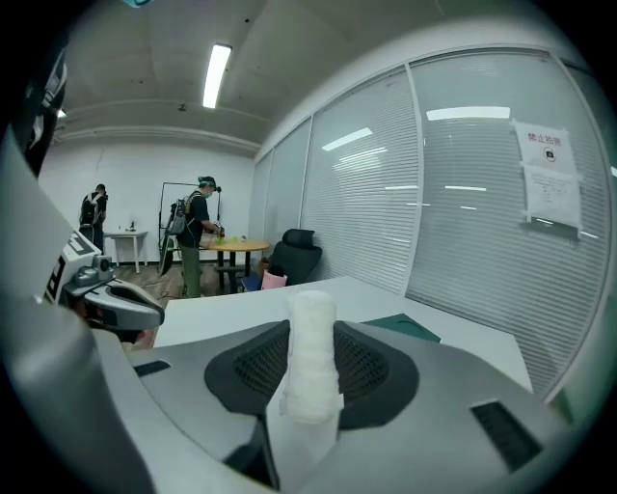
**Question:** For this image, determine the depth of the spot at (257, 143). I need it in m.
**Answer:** 2.92

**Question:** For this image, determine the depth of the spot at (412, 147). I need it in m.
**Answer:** 0.64

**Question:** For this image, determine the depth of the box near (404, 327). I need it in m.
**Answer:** 0.34

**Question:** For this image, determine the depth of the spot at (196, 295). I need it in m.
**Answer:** 1.54

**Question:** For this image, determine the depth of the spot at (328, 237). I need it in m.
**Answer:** 1.21

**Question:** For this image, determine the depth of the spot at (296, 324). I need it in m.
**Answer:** 0.10

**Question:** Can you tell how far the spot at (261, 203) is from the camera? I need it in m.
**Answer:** 2.61

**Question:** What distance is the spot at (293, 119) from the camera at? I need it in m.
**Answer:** 1.71

